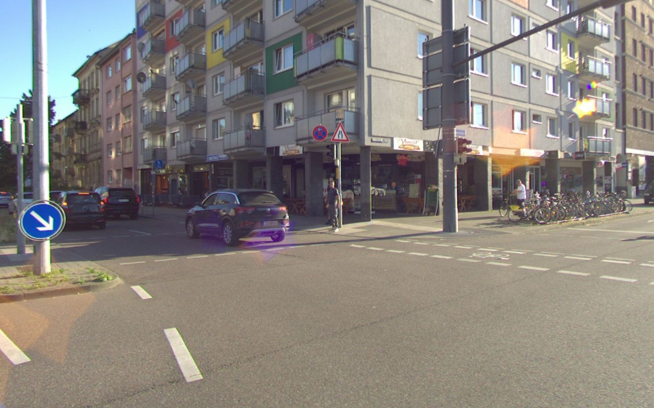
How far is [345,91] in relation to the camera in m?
19.6

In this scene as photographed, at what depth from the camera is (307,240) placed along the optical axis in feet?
46.6

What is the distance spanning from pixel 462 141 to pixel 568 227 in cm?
621

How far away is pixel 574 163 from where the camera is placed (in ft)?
115

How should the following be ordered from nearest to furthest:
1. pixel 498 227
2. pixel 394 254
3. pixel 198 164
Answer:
pixel 394 254 → pixel 498 227 → pixel 198 164

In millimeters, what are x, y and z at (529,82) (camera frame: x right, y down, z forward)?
(12493, -7306, 26732)

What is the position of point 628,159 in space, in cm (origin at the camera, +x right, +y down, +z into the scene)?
(2633, -379, 3812)

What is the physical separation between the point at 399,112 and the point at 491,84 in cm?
799

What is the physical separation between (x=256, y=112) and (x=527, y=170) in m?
16.7

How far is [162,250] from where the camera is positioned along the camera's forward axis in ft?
38.6

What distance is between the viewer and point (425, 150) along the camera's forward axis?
20069 mm

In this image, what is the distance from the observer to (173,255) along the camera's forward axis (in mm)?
10861

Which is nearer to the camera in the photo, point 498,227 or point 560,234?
point 560,234

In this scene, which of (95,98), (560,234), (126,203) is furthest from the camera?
(95,98)

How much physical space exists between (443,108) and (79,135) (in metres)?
55.9

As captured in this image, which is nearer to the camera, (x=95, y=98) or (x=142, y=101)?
(x=142, y=101)

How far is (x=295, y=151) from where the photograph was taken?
2164cm

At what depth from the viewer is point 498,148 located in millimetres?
24514

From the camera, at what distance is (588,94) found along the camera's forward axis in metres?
33.6

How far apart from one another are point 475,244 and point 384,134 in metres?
7.37

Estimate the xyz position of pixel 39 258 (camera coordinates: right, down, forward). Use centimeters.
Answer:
(-668, 122, 1049)

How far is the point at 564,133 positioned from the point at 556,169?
2471mm
